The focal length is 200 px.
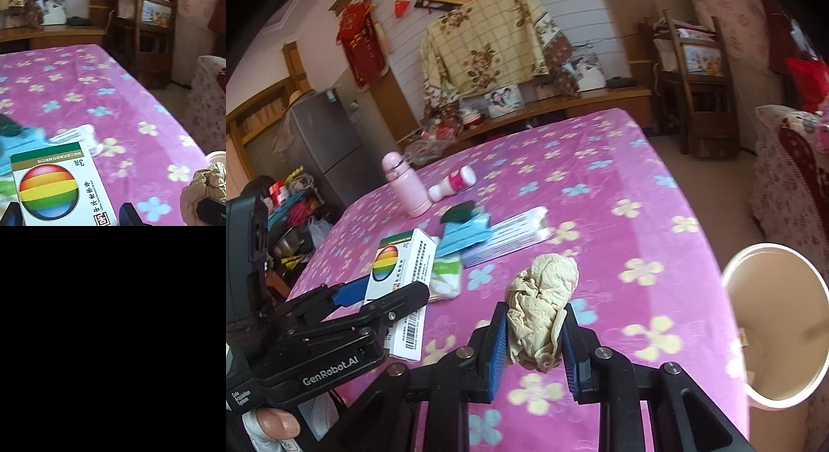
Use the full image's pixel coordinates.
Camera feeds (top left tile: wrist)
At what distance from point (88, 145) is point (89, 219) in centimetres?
17.6

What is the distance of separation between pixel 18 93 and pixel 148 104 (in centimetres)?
28.8

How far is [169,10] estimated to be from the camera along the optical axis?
54.75 inches

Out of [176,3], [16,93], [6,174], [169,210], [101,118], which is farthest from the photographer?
[176,3]

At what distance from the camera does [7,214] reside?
8.1 centimetres

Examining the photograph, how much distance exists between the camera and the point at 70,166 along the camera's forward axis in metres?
0.112

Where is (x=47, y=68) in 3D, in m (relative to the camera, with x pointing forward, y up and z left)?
(0.538, 0.132, 0.179)

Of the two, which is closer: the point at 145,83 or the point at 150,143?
the point at 150,143

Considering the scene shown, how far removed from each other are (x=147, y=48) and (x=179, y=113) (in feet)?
1.913

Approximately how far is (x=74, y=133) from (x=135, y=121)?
135 mm

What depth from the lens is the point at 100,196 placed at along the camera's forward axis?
0.105m

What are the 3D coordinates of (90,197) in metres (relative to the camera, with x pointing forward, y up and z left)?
(0.103, -0.047, 0.011)

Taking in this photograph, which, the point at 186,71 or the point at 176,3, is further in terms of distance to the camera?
the point at 186,71

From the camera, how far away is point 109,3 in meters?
1.592

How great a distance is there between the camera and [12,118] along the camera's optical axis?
1.068 feet

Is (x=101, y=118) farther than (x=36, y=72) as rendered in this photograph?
No

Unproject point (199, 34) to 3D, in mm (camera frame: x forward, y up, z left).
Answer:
(1494, 699, -763)

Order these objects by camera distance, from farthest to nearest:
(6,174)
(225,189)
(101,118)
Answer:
(101,118), (6,174), (225,189)

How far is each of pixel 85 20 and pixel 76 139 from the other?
1.552m

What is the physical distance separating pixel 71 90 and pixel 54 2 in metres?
1.381

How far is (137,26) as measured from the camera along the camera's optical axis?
134.0 cm

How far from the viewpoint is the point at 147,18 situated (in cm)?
137.5

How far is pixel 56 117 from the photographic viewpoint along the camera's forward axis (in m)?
0.343
